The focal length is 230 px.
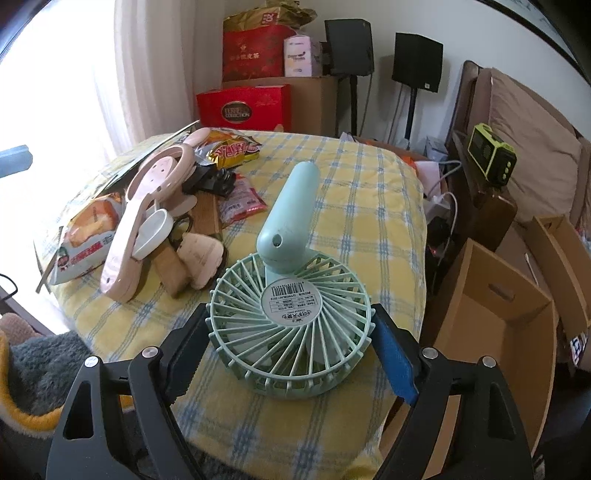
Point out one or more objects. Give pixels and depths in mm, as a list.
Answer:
- mint fan (290, 314): 99 mm

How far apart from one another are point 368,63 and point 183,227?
0.793 m

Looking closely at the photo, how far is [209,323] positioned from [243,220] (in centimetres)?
11.1

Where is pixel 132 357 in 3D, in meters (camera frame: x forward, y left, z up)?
(0.099, 0.094, -0.067)

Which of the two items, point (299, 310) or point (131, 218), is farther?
point (131, 218)

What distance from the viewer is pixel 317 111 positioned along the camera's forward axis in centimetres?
64.4

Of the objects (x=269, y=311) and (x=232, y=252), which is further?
(x=232, y=252)

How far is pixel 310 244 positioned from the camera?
0.170m

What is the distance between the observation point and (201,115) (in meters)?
0.673

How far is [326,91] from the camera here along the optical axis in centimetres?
64.1

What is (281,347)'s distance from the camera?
0.088 m

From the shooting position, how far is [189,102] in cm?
56.2

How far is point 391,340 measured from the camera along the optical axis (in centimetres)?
8.1

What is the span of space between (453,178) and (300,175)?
0.600 meters

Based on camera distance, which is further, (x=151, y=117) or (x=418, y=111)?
(x=418, y=111)

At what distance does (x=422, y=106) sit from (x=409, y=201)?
92.4cm

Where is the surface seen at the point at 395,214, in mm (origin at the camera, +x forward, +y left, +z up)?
(192, -96, 28)

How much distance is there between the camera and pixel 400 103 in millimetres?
770
